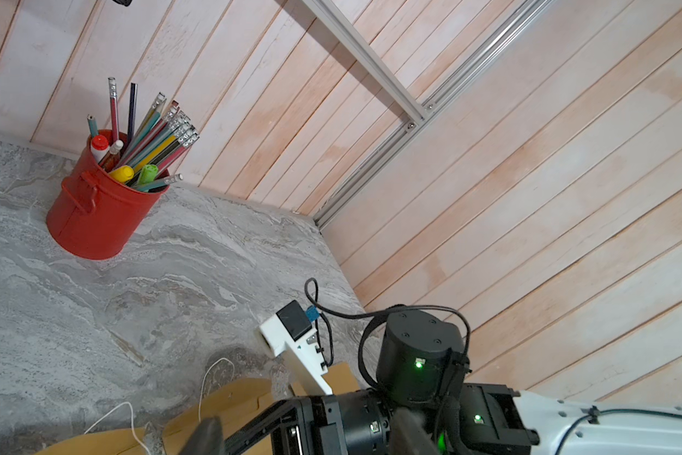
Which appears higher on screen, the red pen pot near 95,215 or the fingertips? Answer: The red pen pot near 95,215 is higher in the photo.
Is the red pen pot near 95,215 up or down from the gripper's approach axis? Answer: The gripper should go down.
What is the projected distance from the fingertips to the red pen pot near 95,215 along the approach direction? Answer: Roughly 298 mm.
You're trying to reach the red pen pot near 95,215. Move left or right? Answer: Left, judging by the image.
